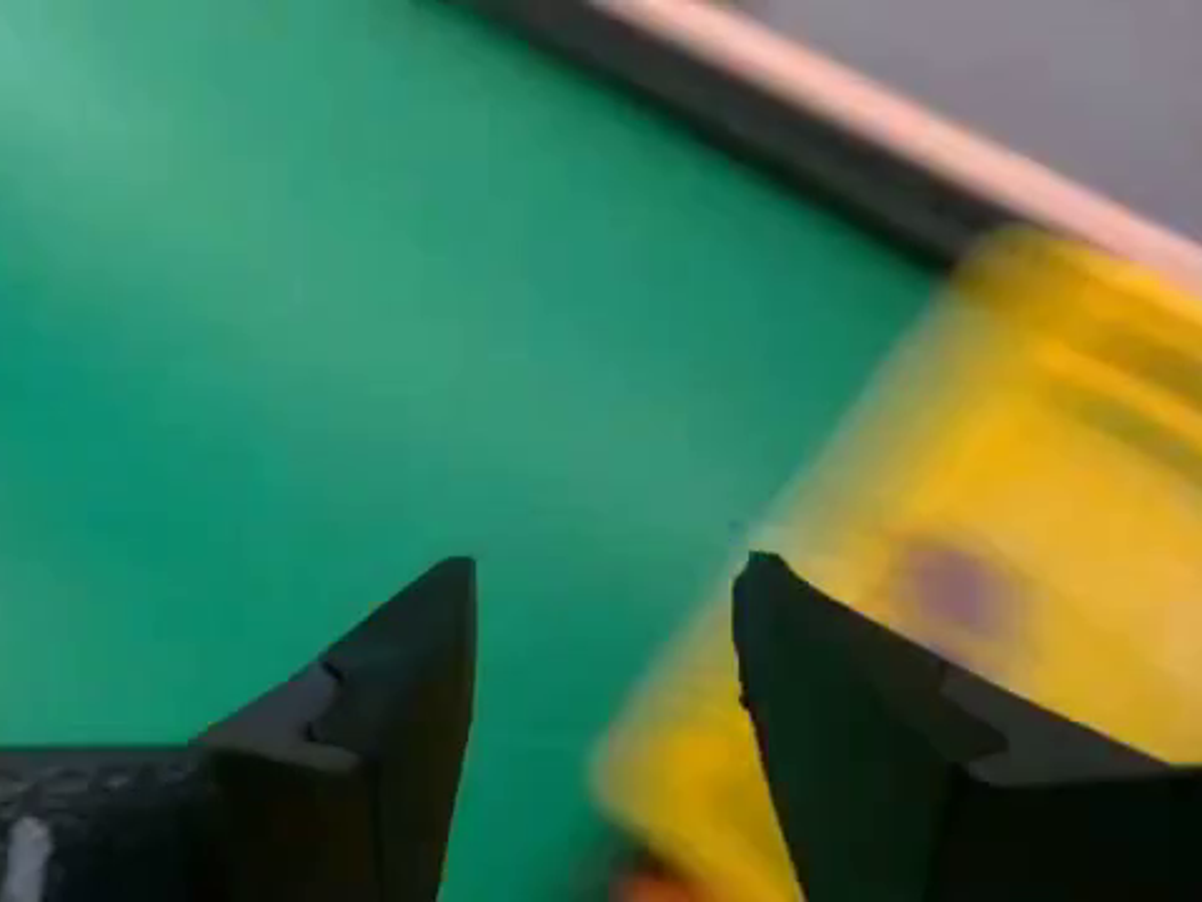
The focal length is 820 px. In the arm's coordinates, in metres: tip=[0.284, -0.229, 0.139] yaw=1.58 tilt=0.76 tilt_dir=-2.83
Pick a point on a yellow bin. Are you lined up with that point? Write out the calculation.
Yellow bin: pixel (1030, 554)
Spot straight below the gripper: (699, 678)
Gap right in the picture ≈ 0.086 m
Gap up in the picture ≈ 0.027 m
Picture right, in the arm's axes = (cos(yaw), sin(yaw)) = (cos(1.58), sin(1.58)) = (-0.009, 1.000)
Picture up, in the arm's axes = (-sin(yaw), cos(yaw)) = (-1.000, -0.009)
Move = gap right × picture right + gap up × picture up = 0.086 × (-0.009, 1.000) + 0.027 × (-1.000, -0.009) = (-0.028, 0.086) m
New position = tip + move = (0.284, -0.229) + (-0.028, 0.086) = (0.256, -0.143) m
Distance to move = √((-0.028)² + 0.086²) = 0.090 m
Lined up (within 0.02 m)? 0.090 ≥ 0.02, so no
